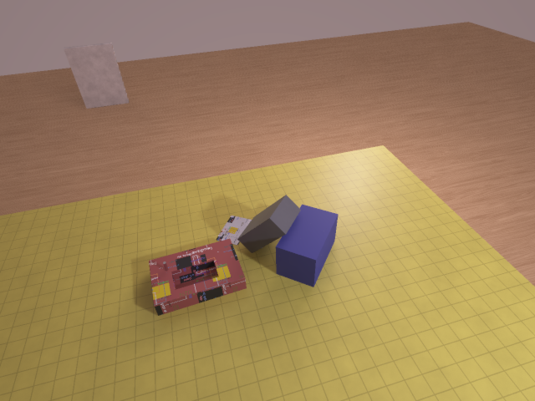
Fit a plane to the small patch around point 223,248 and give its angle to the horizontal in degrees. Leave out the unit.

0

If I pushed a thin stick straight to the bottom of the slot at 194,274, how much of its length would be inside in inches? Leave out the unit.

0.8

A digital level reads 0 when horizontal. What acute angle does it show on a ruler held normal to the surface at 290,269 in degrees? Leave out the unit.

0

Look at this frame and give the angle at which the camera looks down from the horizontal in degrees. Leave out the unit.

39

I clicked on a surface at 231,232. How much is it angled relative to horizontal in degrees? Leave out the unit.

0

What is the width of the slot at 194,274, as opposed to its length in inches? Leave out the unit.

1.8

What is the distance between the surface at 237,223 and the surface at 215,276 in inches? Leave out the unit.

6.6

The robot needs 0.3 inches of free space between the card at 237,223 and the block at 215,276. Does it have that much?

Yes.

